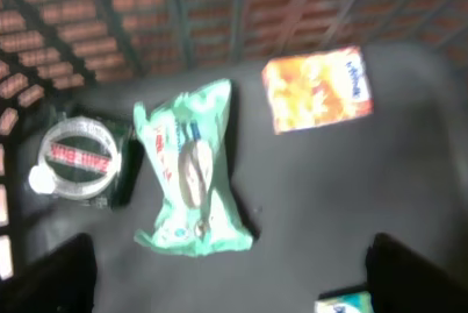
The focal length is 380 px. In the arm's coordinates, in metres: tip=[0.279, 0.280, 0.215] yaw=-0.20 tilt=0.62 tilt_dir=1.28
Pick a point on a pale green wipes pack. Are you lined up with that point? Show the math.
Pale green wipes pack: at (200, 229)
Spot straight below the gripper: (209, 210)
Error right in the image ≈ -0.006 m
Error up in the image ≈ -0.012 m
Image right, in the arm's axes = (cos(yaw), sin(yaw)) = (cos(-0.20), sin(-0.20)) = (0.980, -0.199)
Image up, in the arm's axes = (-sin(yaw), cos(yaw)) = (0.199, 0.980)
Move = error right × image right + error up × image up = -0.006 × (0.980, -0.199) + (-0.012) × (0.199, 0.980) = (-0.008, -0.011) m
Goal = tip + move = (0.279, 0.280) + (-0.008, -0.011) = (0.271, 0.269) m
Length of the move = √((-0.008)² + (-0.011)²) = 0.014 m
Lined up (within 0.02 m)? 0.014 < 0.02, so yes
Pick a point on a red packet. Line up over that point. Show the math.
Red packet: at (316, 86)
Spot straight below the gripper: (209, 210)
Error right in the image ≈ 0.078 m
Error up in the image ≈ 0.091 m
Image right, in the arm's axes = (cos(yaw), sin(yaw)) = (cos(-0.20), sin(-0.20)) = (0.980, -0.199)
Image up, in the arm's axes = (-sin(yaw), cos(yaw)) = (0.199, 0.980)
Move = error right × image right + error up × image up = 0.078 × (0.980, -0.199) + 0.091 × (0.199, 0.980) = (0.095, 0.074) m
Goal = tip + move = (0.279, 0.280) + (0.095, 0.074) = (0.374, 0.354) m
Length of the move = √(0.095² + 0.074²) = 0.120 m
Lined up before moving (within 0.02 m)? 0.120 ≥ 0.02, so no
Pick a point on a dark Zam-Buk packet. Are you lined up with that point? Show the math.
Dark Zam-Buk packet: at (84, 171)
Spot straight below the gripper: (209, 210)
Error right in the image ≈ -0.090 m
Error up in the image ≈ 0.026 m
Image right, in the arm's axes = (cos(yaw), sin(yaw)) = (cos(-0.20), sin(-0.20)) = (0.980, -0.199)
Image up, in the arm's axes = (-sin(yaw), cos(yaw)) = (0.199, 0.980)
Move = error right × image right + error up × image up = -0.090 × (0.980, -0.199) + 0.026 × (0.199, 0.980) = (-0.083, 0.043) m
Goal = tip + move = (0.279, 0.280) + (-0.083, 0.043) = (0.196, 0.323) m
Length of the move = √((-0.083)² + 0.043²) = 0.093 m
Lined up (within 0.02 m)? 0.093 ≥ 0.02, so no
